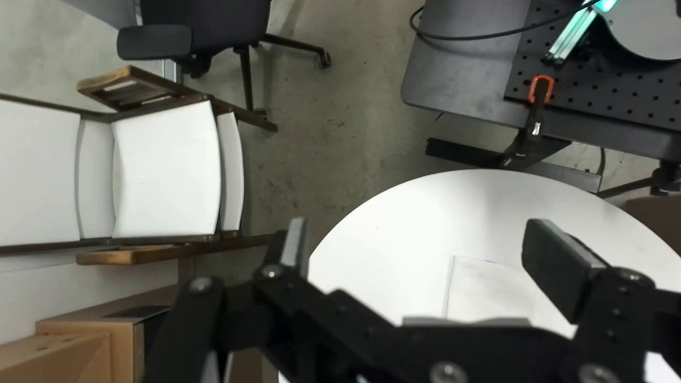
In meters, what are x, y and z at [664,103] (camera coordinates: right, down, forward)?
(0.455, -0.125, 0.552)

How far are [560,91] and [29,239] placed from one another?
1250 millimetres

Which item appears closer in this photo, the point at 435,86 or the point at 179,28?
the point at 435,86

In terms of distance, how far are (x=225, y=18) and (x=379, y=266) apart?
100.8 centimetres

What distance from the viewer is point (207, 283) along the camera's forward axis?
106mm

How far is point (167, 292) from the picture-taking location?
1399 mm

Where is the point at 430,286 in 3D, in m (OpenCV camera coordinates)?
(0.183, 0.197, 0.807)

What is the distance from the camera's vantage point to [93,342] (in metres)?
0.943

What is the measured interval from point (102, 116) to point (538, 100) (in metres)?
1.221

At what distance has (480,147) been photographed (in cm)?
140.3

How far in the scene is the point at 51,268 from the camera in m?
1.062

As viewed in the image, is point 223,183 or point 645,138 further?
point 223,183

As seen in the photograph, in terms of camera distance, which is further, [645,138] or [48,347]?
[48,347]

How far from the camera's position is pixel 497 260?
0.782 metres

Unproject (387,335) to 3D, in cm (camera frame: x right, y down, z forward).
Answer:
(1.0, 3.1, 8.5)

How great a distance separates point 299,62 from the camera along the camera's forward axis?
1626 millimetres

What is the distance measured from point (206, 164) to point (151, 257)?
0.995 ft

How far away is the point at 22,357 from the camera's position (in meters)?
0.825

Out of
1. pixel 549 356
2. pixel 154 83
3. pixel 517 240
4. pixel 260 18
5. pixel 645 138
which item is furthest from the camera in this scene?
pixel 260 18

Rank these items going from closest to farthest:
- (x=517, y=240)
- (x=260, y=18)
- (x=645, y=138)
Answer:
1. (x=645, y=138)
2. (x=517, y=240)
3. (x=260, y=18)

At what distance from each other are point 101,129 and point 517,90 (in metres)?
1.194

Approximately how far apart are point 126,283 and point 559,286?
4.688 ft

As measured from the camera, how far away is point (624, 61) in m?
0.569
